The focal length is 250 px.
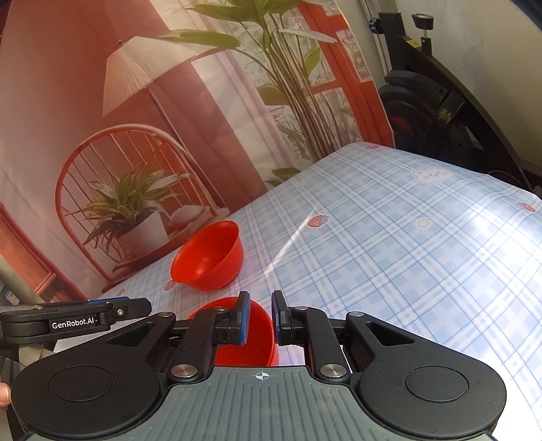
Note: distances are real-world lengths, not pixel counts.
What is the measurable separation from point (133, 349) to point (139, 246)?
629 millimetres

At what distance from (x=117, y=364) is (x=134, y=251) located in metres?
0.650

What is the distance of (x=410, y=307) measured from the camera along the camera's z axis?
19.2 cm

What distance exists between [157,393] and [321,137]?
63.1 cm

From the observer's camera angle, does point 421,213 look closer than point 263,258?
Yes

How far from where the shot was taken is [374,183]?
1.134ft

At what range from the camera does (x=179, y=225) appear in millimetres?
627

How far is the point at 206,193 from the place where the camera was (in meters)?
0.611

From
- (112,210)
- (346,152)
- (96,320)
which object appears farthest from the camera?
(112,210)

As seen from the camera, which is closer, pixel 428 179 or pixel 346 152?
pixel 428 179

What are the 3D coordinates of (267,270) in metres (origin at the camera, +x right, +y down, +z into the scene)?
(0.010, 0.043, 0.327)

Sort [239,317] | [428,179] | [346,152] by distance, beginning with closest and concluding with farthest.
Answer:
[239,317] < [428,179] < [346,152]

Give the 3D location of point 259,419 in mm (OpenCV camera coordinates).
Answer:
(0, 37, 42)

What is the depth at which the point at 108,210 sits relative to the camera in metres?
0.556

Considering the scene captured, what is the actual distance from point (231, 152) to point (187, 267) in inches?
12.44

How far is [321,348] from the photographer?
0.219 ft

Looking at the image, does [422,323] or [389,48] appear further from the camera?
[389,48]

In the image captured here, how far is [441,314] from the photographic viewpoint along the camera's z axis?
0.552 feet

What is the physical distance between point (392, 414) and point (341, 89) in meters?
0.643

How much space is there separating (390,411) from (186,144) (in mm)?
584

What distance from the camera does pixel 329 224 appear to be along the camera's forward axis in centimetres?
33.3

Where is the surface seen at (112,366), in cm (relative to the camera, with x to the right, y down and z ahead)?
(-3.9, 3.4, 5.3)

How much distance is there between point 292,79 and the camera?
49.4 centimetres
